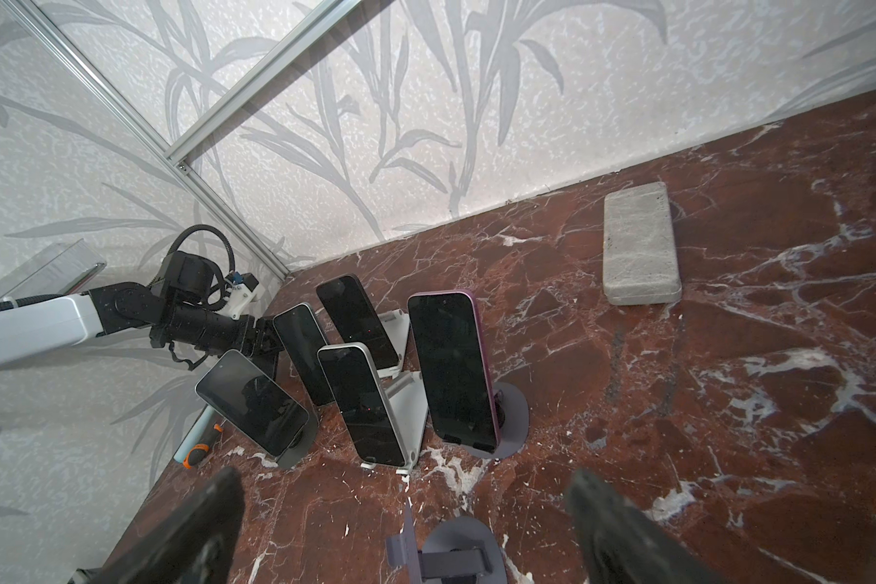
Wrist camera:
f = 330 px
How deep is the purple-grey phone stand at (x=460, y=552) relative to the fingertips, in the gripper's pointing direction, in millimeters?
approximately 97 mm

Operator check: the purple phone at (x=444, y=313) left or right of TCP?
right

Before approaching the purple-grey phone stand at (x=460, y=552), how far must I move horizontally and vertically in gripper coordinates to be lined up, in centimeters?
4.8 cm to the right / 22.2 cm down

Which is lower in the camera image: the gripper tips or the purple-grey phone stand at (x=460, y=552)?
the purple-grey phone stand at (x=460, y=552)

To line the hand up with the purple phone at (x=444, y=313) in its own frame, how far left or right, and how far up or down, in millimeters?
35 mm to the right / 59 mm down

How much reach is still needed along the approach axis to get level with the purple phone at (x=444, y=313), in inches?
approximately 7.7 in

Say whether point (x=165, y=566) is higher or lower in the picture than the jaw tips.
lower

